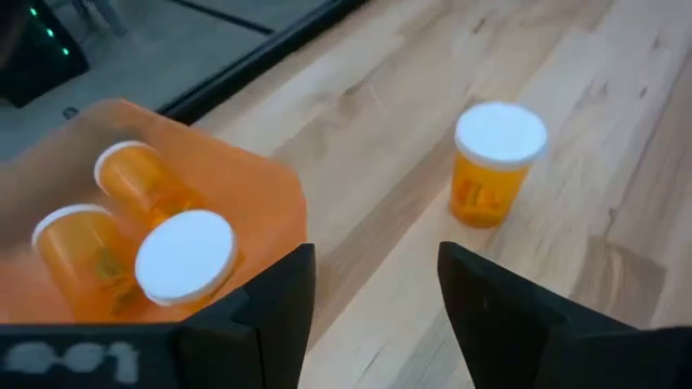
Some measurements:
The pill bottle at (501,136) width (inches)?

1.6 inches or so.

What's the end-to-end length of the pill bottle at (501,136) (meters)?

Roughly 0.076 meters at its longest.

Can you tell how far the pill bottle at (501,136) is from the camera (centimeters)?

Somewhere near 18.1 centimeters.

